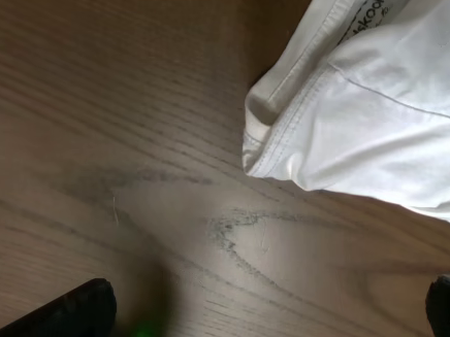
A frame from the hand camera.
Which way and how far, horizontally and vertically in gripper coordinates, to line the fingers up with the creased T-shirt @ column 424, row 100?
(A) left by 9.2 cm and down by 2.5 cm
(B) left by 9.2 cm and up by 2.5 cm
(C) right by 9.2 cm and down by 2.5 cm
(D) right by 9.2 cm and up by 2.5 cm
D

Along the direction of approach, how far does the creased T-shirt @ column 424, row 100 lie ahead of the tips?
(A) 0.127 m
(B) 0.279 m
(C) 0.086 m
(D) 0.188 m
A

